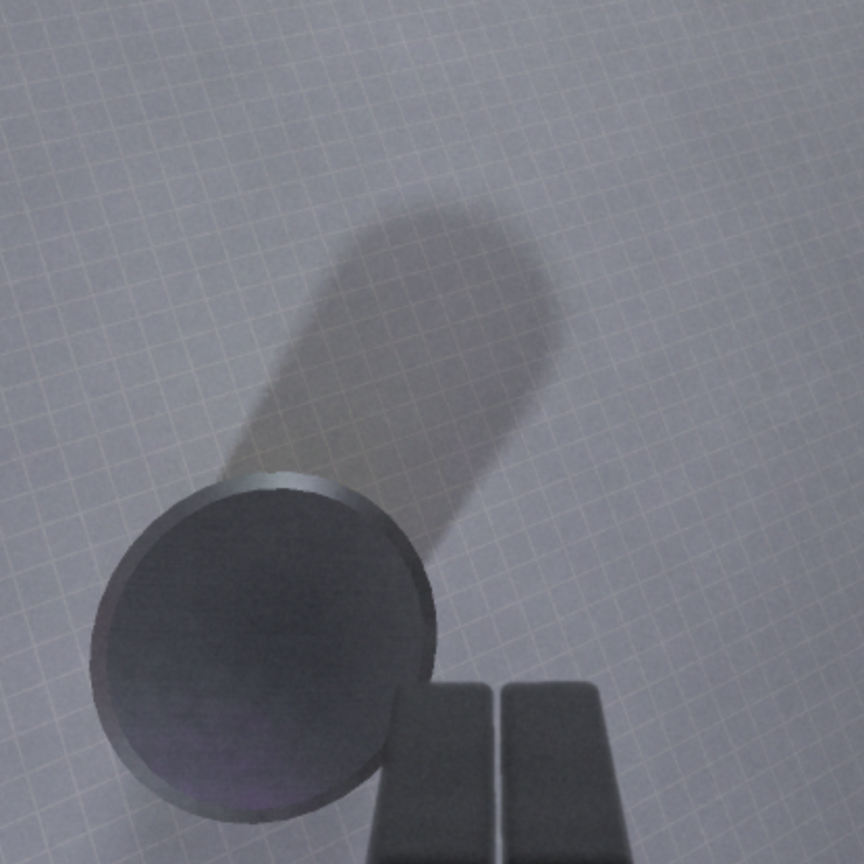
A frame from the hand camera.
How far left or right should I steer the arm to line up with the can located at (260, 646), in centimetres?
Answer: left by 5.0
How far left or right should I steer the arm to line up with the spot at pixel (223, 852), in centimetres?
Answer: left by 8.7
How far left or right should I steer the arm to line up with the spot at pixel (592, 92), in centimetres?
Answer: right by 4.5
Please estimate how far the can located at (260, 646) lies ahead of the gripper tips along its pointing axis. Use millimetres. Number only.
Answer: 78
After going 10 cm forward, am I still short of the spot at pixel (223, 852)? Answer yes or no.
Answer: yes
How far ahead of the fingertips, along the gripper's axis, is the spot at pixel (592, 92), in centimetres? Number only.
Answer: 30.2
